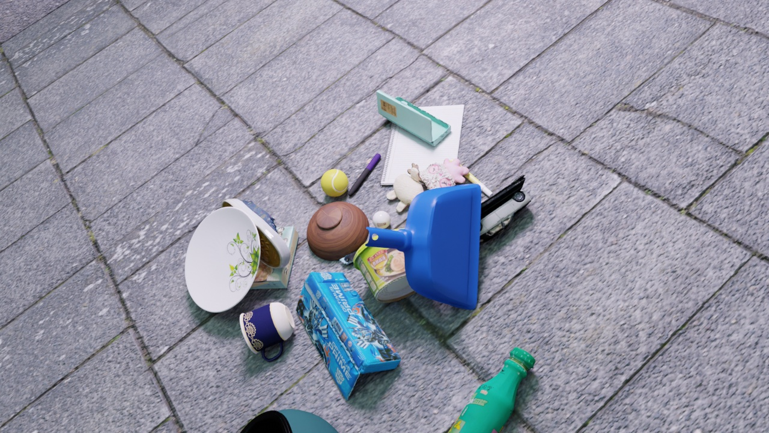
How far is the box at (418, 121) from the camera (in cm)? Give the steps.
Opposite edges: (376, 92), (448, 134)
True size: about 20.1 cm
Size in the image = sqrt((448 - 376)^2 + (134 - 92)^2) = 83 px
Focal length: about 550 px
Depth = focal length * true size / size in the image = 550 * 20.1 / 83 = 133.2 cm
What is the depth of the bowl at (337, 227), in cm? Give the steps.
Opposite edges: (307, 230), (368, 231)
True size: about 13.6 cm
Size in the image = sqrt((368 - 307)^2 + (231 - 230)^2) = 61 px
Depth = focal length * true size / size in the image = 550 * 13.6 / 61 = 122.6 cm
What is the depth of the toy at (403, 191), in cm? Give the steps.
Opposite edges: (387, 199), (418, 168)
True size: about 9.9 cm
Size in the image = sqrt((418 - 387)^2 + (199 - 168)^2) = 44 px
Depth = focal length * true size / size in the image = 550 * 9.9 / 44 = 123.8 cm
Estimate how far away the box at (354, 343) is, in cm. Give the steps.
Opposite edges: (310, 272), (373, 372)
True size: about 23.5 cm
Size in the image = sqrt((373 - 310)^2 + (372 - 272)^2) = 118 px
Depth = focal length * true size / size in the image = 550 * 23.5 / 118 = 109.5 cm
